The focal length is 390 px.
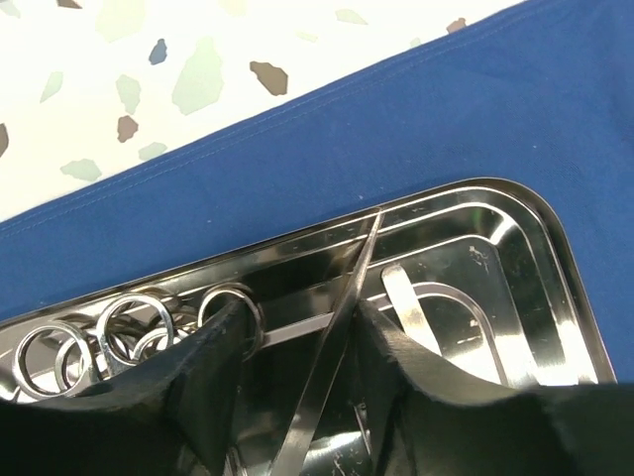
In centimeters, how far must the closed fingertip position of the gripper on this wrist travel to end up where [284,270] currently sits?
1.5

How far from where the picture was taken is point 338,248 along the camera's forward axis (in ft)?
0.500

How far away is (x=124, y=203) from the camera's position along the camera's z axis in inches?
5.98

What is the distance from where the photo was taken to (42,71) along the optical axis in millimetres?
157

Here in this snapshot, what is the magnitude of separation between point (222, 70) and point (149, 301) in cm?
9.9

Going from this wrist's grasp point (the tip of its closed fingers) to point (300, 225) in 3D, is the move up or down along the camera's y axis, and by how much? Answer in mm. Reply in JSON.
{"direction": "up", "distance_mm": 31}

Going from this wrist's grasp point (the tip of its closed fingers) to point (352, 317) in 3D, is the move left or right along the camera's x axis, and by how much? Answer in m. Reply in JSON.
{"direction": "right", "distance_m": 0.019}

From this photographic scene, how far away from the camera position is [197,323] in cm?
14.8

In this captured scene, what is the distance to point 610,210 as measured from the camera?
0.533ft

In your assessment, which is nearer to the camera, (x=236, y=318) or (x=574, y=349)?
(x=236, y=318)

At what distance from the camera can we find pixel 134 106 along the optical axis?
0.158m

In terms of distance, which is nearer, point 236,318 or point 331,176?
point 236,318

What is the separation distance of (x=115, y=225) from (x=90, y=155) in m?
0.032

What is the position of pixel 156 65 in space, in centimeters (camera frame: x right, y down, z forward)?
(-7.0, -7.3, 16.0)

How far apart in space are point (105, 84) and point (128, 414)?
0.150 m

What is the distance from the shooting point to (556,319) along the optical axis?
0.514ft

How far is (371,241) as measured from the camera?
0.154 metres

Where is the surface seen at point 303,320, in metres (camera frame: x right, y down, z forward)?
(-0.008, 0.031, 0.151)

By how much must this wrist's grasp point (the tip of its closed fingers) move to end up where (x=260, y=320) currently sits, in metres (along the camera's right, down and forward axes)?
(-0.016, 0.006, 0.001)

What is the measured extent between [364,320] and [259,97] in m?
0.102

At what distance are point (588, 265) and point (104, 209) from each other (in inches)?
7.86

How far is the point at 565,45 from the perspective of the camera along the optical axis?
166 mm

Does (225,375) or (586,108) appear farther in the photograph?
(586,108)

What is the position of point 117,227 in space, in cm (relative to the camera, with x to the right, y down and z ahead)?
(-8.1, -0.5, 15.1)

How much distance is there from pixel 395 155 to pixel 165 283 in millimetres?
105
